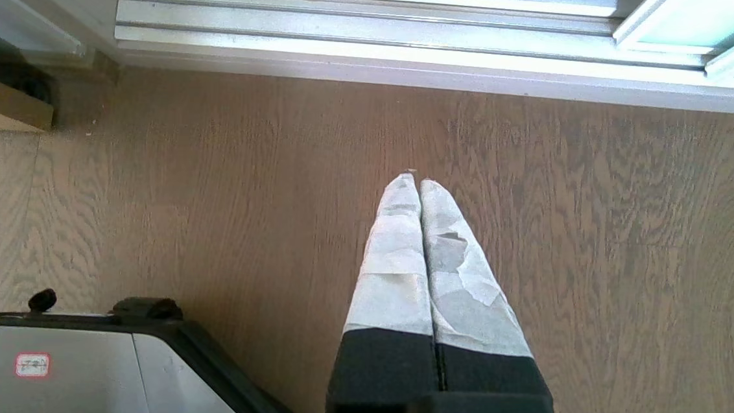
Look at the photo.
Operator: Estimate the distance from the camera to the point at (161, 122).
(A) 147.2 centimetres
(B) 308.2 centimetres
(C) 645.2 centimetres
(D) 70.3 centimetres
Robot: D
Operator: Estimate the distance from the camera to the point at (49, 254).
(A) 68.2 centimetres
(B) 132.3 centimetres
(C) 35.2 centimetres
Robot: A
Operator: Estimate the distance from the camera to the point at (675, 381).
(A) 31.0 centimetres
(B) 62.3 centimetres
(C) 15.4 centimetres
(D) 7.7 centimetres
Robot: B
Operator: Estimate the distance from the camera to the point at (40, 161).
(A) 119.9 centimetres
(B) 41.2 centimetres
(C) 70.3 centimetres
Robot: C
Operator: Estimate the distance from the camera to the point at (668, 271).
(A) 64.1 centimetres
(B) 38.7 centimetres
Robot: A
